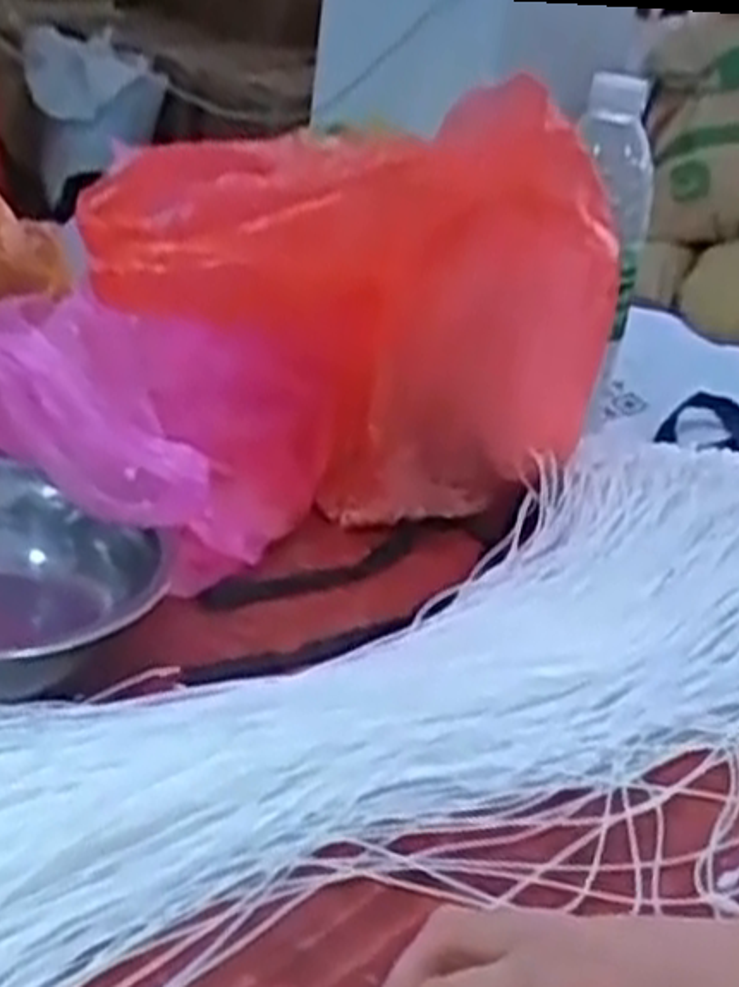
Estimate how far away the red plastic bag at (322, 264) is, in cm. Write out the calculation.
Edge pixels: (92, 291), (619, 291)
Real size ≈ 26.4 cm
Size in the image = 619 − 92 = 527 px
Focal length ≈ 1330 px
Distance = focal length × real size / size in the image = 1330 × 26.4 / 527 = 66.6 cm
